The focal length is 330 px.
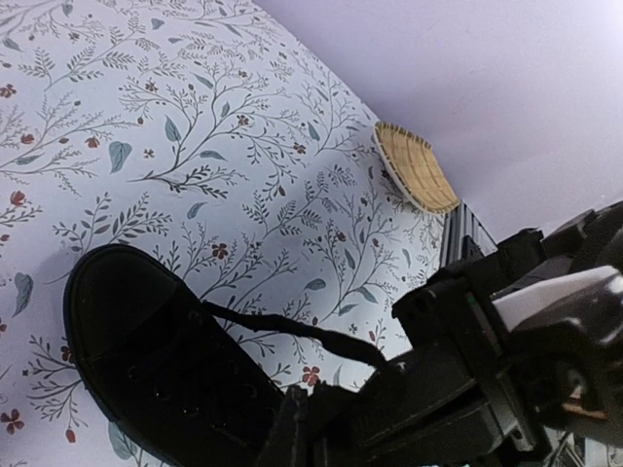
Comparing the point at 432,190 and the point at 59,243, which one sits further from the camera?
the point at 432,190

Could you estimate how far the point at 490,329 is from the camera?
114 millimetres

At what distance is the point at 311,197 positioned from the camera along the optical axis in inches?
13.84

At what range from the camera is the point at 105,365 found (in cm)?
13.3

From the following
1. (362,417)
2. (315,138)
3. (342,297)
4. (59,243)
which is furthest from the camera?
(315,138)

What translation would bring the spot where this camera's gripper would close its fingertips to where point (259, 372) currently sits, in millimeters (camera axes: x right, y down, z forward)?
(-28, 29, 81)

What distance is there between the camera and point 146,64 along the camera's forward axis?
11.53 inches

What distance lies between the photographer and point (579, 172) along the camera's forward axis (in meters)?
0.526

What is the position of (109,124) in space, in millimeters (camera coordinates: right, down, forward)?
(-169, -89, 238)

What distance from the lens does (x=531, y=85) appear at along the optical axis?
1.554 ft

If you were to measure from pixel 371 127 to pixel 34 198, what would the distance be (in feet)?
1.609

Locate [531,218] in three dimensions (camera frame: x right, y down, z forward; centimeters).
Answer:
(50.1, -2.4, 63.4)

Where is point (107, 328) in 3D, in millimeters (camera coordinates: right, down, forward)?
(-99, 49, 139)

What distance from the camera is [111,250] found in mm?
161

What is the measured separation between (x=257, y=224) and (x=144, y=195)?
10.1 centimetres

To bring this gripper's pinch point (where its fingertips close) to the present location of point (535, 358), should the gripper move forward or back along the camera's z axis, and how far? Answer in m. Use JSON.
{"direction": "back", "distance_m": 0.023}

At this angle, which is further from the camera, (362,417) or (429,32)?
(429,32)

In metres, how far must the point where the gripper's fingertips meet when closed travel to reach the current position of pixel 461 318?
0.065

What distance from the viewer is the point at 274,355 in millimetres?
238

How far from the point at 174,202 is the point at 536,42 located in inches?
24.27

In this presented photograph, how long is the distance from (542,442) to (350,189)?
0.345m

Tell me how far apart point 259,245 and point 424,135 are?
47.2cm

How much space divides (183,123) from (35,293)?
20.2cm

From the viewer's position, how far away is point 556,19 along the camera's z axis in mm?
382

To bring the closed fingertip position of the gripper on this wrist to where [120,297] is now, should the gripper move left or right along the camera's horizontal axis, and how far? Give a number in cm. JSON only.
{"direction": "left", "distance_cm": 9.7}

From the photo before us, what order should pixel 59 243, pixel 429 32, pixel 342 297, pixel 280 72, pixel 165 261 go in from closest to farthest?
pixel 59 243
pixel 165 261
pixel 342 297
pixel 280 72
pixel 429 32

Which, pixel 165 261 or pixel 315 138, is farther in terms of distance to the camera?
pixel 315 138
